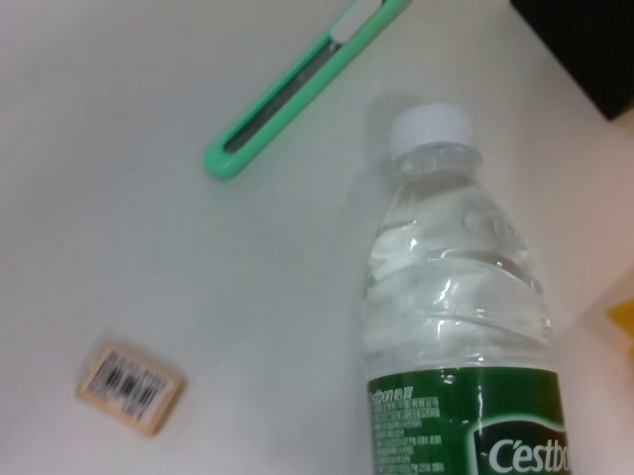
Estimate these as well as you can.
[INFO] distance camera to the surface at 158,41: 26.0 cm.
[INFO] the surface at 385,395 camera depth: 17.2 cm.
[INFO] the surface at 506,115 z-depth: 25.1 cm.
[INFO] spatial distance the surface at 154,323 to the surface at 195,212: 4.6 cm.
